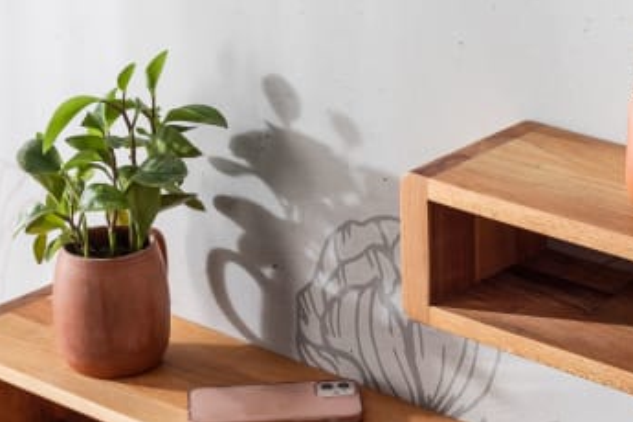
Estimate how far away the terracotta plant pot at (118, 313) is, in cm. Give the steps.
Edge pixels: (153, 229), (153, 370)
Actual span ≈ 16.6 cm
Apparent span = 370 − 229 = 141 px
Focal length ≈ 2840 px
Distance = focal length × actual span / apparent span = 2840 × 16.6 / 141 = 334.4 cm
